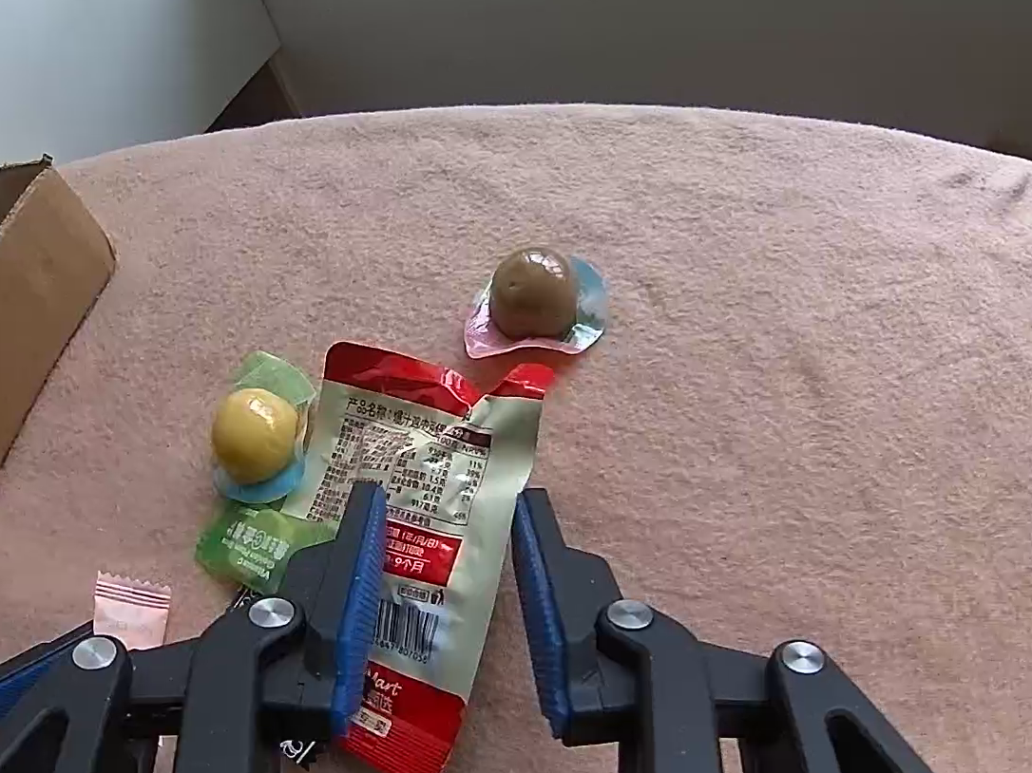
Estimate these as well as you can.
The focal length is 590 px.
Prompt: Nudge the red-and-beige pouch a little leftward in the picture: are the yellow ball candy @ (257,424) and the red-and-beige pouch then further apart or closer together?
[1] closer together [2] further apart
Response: [1]

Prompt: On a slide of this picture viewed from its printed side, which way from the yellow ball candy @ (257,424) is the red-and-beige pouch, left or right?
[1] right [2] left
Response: [1]

